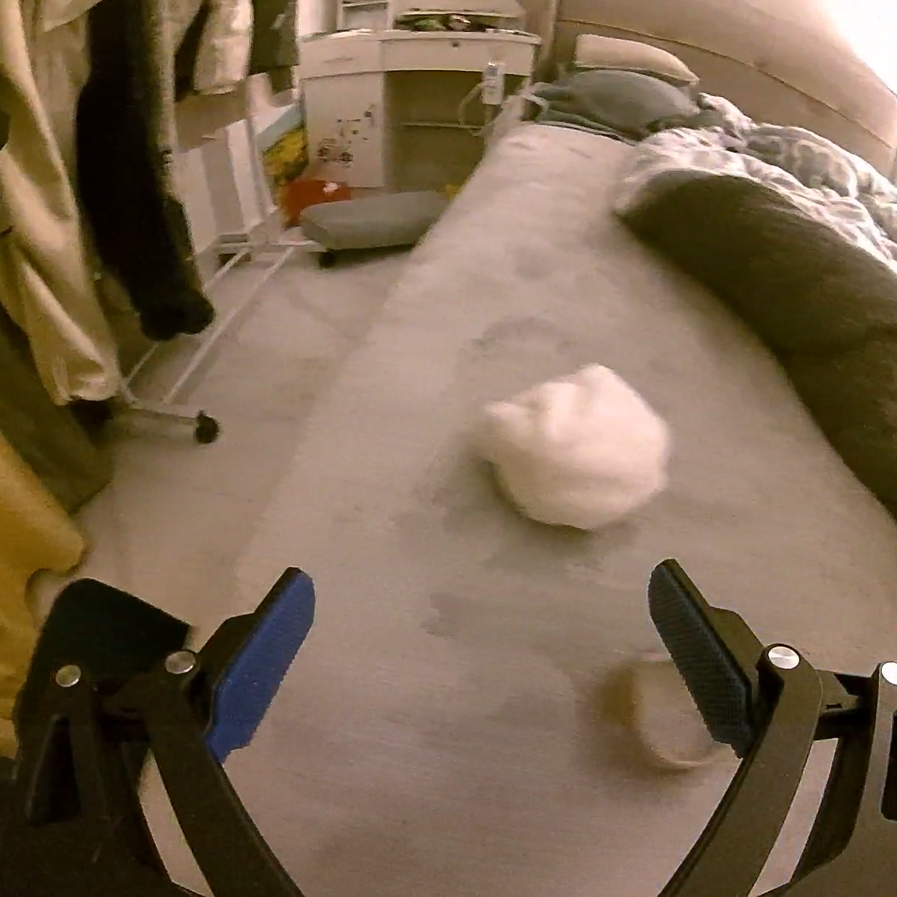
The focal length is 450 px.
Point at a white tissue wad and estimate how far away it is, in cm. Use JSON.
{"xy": [580, 451], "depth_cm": 15.5}
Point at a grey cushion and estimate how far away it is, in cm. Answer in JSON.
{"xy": [381, 221], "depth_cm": 113.9}
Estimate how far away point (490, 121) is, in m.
1.171
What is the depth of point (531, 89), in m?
1.030
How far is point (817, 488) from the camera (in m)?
0.189
